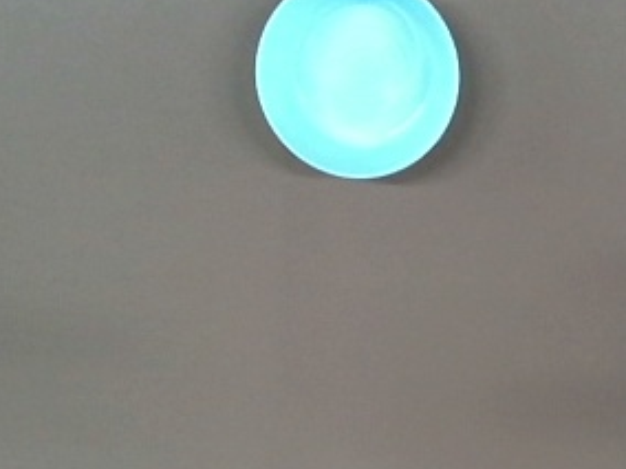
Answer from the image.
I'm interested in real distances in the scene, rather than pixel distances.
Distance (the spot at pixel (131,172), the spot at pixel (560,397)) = 0.332 m
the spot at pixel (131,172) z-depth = 0.592 m
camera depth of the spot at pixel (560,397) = 0.585 m
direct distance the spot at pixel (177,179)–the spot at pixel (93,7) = 0.116 m
